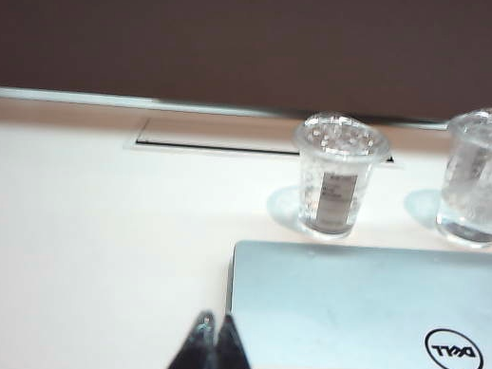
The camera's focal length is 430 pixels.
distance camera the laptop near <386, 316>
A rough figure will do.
34 cm
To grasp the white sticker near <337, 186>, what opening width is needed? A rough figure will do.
3 cm
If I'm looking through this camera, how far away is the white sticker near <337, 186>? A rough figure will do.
41 cm
